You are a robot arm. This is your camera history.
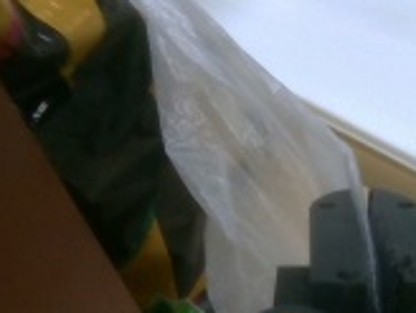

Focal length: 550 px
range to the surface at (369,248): 8.5 centimeters.
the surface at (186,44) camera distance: 13.9 centimeters.
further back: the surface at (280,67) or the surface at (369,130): The surface at (280,67).
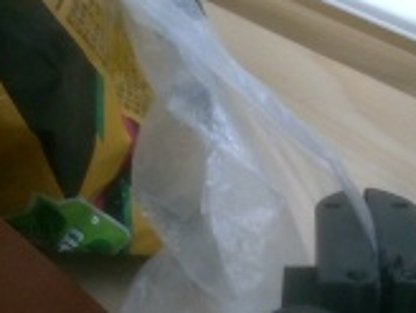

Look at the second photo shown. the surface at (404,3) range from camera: 22.6 centimeters.
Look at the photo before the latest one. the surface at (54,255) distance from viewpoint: 12.0 centimeters.
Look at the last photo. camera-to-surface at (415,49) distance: 21.2 centimeters.
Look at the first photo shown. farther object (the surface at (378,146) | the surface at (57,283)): The surface at (378,146).
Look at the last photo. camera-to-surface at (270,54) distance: 22.8 centimeters.
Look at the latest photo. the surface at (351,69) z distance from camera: 21.3 centimeters.
